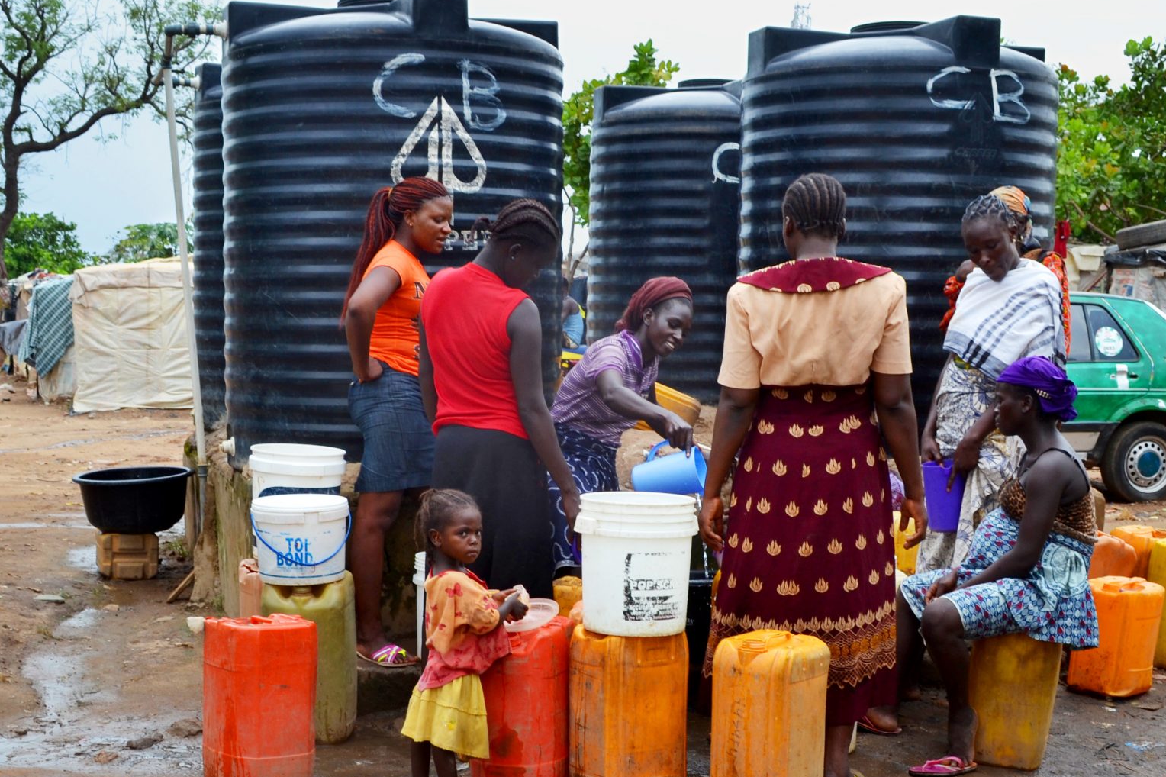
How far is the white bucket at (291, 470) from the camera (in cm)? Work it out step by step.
Edges: (249, 468), (345, 463)
Actual span ≈ 37.4 cm
Apparent span = sqrt((345 - 249)^2 + (468 - 463)^2) = 96 px
Focal length ≈ 1500 px
Distance from the camera = focal length * actual span / apparent span = 1500 * 37.4 / 96 = 584.4 cm
